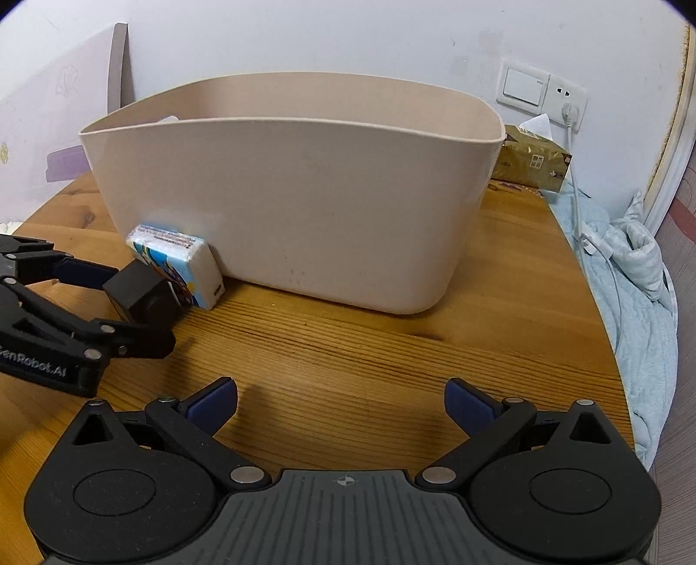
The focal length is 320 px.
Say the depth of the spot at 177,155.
Its depth is about 139 mm.
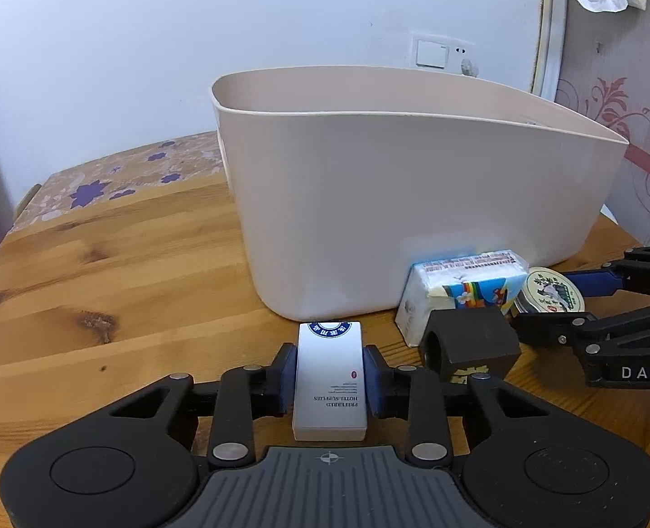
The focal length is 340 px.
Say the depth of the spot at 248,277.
Its depth is about 223 mm.
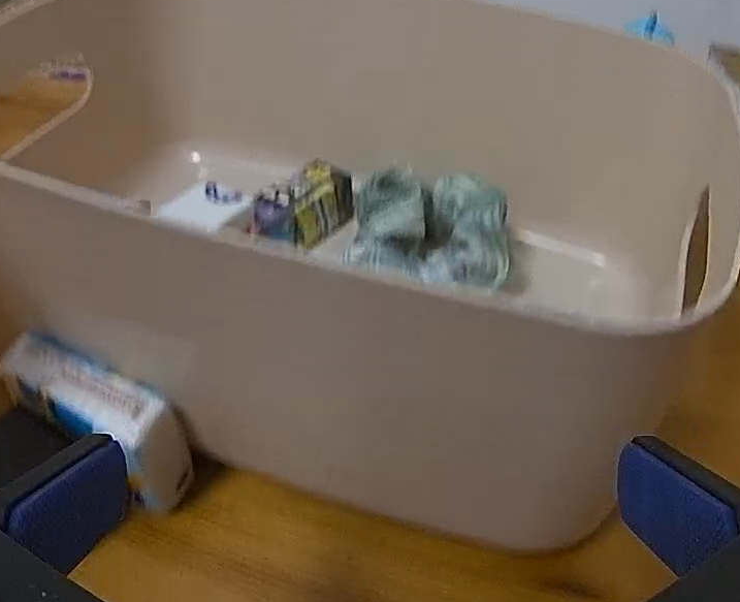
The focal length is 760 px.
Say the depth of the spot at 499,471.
Its depth is about 212 mm.
